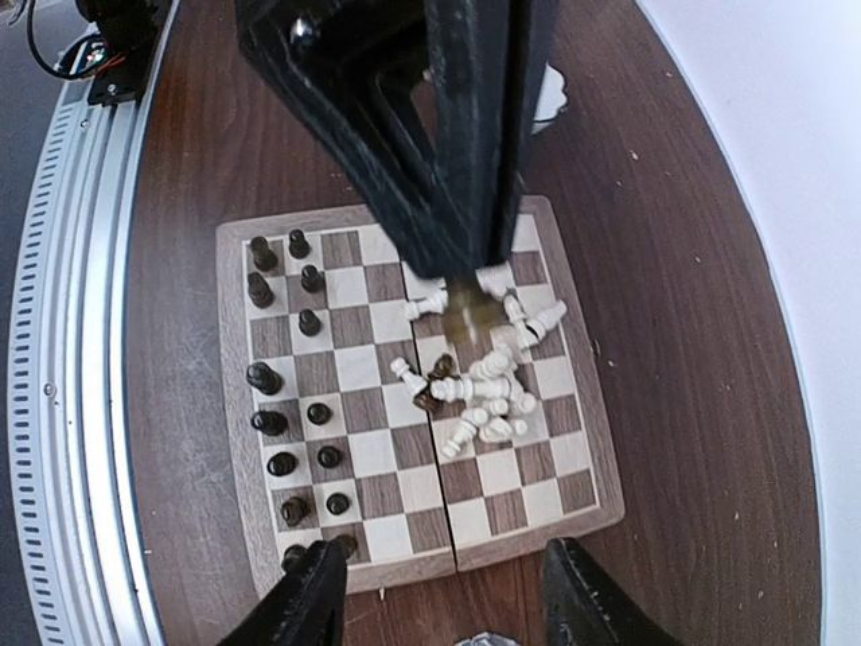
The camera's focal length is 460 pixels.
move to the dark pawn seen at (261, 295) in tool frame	12.7 cm left; 2.1 cm down; 22.7 cm forward
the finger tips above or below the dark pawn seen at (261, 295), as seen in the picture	below
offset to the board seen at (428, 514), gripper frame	0.8 cm left; 15.8 cm down; 15.8 cm forward
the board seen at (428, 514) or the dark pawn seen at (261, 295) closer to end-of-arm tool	the board
